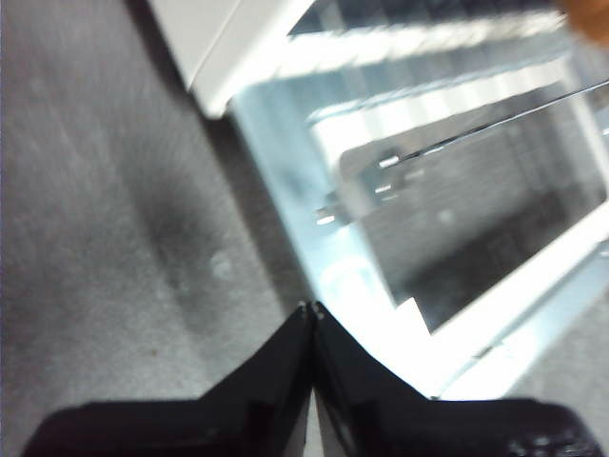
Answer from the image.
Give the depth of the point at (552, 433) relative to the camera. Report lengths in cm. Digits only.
5.1
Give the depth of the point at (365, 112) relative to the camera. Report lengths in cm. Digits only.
19.8
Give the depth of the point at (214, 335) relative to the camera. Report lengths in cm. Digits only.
18.3
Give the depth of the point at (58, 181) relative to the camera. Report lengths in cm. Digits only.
16.6
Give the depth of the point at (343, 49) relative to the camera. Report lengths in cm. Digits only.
19.3
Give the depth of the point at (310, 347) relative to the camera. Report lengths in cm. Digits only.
10.9
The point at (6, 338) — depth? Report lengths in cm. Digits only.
14.7
